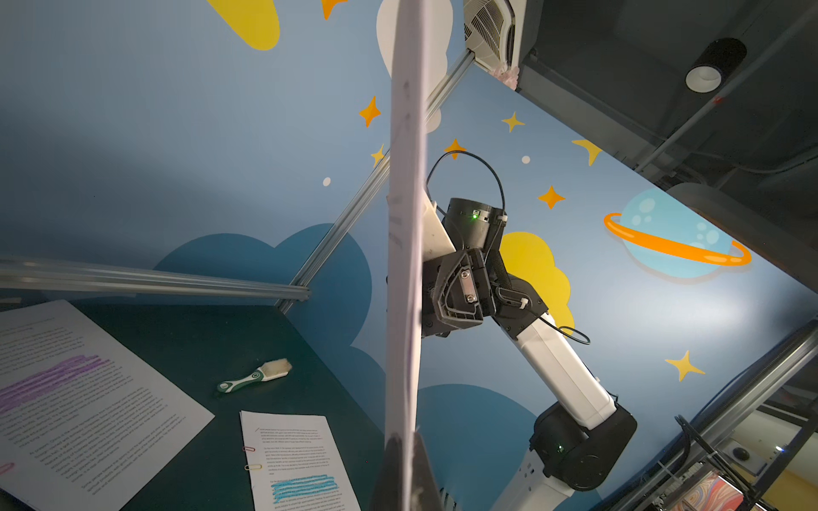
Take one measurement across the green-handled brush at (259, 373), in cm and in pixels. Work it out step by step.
Physical span ≈ 16.6 cm
Opposite edges: (217, 386), (291, 364)
Span in the image = √((291 − 217)² + (386 − 364)²) = 77 px
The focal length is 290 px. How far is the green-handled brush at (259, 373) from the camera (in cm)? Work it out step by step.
Distance = focal length × physical span ÷ span in the image = 290 × 16.6 ÷ 77 = 62.5 cm
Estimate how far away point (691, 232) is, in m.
0.692
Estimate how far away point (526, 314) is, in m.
0.355
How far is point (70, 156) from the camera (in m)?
0.363
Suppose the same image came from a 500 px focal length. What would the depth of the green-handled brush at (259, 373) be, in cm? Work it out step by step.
Distance = focal length × physical span ÷ span in the image = 500 × 16.6 ÷ 77 = 107.8 cm
